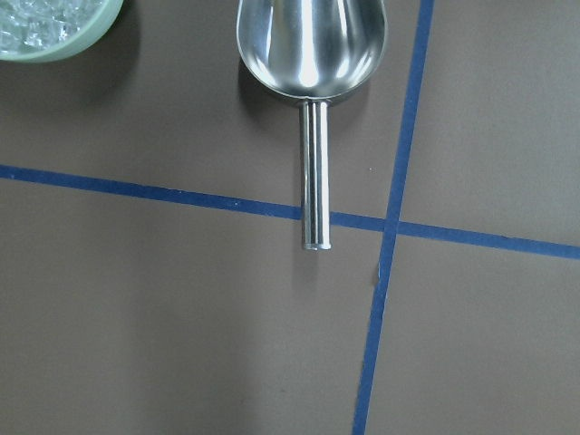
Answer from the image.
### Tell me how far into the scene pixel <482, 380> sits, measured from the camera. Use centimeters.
32.8 cm

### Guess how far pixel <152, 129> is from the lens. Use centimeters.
31.5 cm

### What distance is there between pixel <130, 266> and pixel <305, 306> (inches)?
5.4 in

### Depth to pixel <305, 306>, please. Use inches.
12.8 in

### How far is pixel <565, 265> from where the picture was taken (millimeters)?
322 mm

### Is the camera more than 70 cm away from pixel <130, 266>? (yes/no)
No

